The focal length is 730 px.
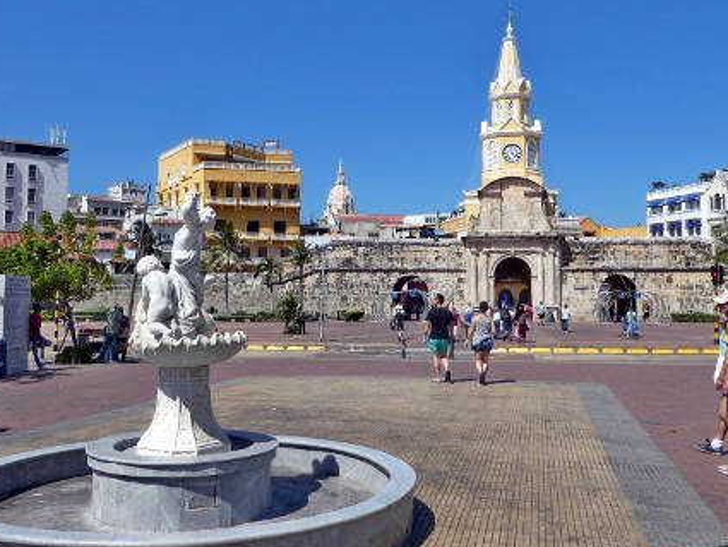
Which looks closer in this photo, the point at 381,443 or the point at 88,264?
the point at 381,443

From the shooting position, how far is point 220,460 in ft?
16.8

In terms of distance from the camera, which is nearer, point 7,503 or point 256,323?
point 7,503

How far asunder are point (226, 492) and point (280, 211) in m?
57.1

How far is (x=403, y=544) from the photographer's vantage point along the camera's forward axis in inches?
205

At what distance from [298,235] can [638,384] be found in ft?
161

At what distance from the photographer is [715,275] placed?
24.4 meters

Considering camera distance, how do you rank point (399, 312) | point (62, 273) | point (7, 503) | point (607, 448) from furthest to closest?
point (399, 312) > point (62, 273) > point (607, 448) > point (7, 503)

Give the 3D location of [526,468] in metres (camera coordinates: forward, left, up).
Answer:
(7.60, -1.66, -2.00)

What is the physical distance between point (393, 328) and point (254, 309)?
53.8 ft

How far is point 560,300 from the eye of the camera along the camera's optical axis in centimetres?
4548

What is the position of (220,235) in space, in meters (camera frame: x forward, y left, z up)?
(53.00, 10.51, 2.75)

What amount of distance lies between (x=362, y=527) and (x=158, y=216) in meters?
12.8

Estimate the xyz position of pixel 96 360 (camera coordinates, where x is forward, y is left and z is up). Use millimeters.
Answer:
(19655, 7303, -2388)

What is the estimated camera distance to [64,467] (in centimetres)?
671

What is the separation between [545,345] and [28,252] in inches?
656

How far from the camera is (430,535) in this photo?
5.46 m

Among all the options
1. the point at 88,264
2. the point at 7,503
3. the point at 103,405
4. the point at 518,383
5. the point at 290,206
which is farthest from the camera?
the point at 290,206

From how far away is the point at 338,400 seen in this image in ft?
41.0

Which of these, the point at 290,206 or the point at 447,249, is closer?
the point at 447,249

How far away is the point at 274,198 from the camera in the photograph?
6137 cm

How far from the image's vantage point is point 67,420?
10.4m

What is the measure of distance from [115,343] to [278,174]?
43.0m
